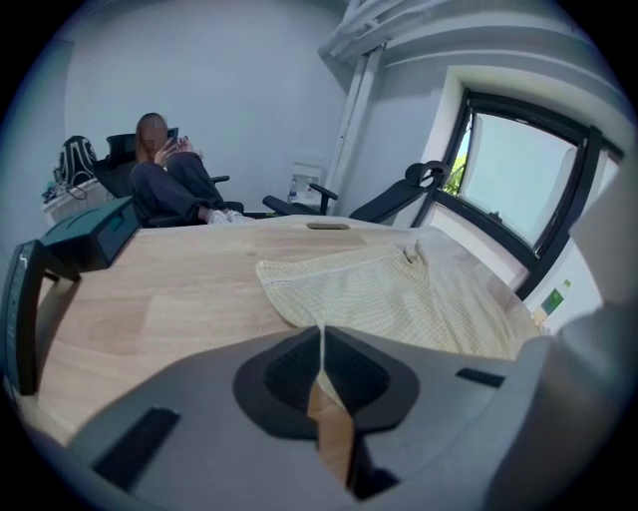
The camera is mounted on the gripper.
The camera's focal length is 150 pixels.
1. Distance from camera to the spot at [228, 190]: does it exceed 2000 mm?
Nope
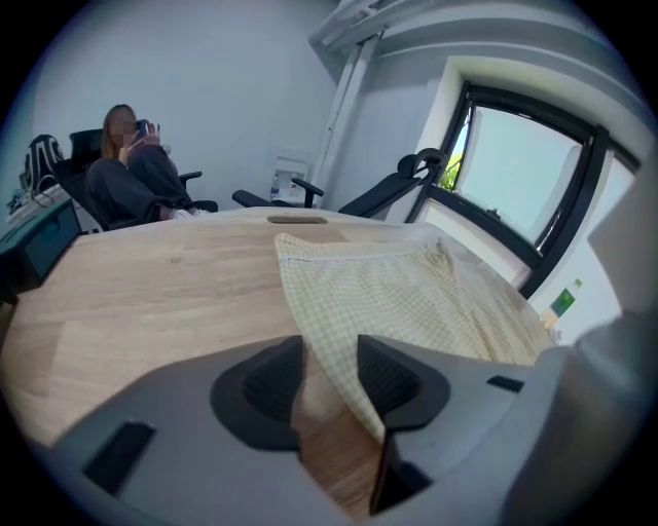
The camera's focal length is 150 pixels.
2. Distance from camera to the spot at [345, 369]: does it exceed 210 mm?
Nope
